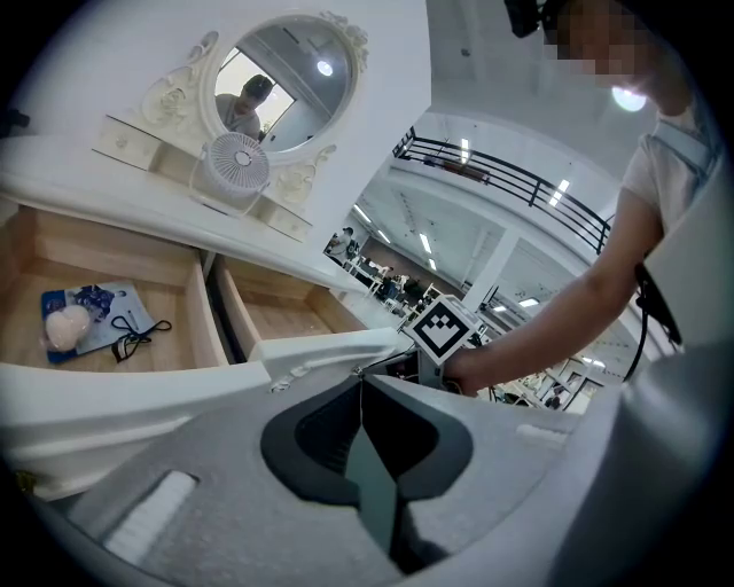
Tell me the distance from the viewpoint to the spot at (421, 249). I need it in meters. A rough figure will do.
It's about 4.61 m away.

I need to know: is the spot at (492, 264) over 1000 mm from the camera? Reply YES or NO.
YES

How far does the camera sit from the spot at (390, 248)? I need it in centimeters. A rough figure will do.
I'd estimate 492 cm.

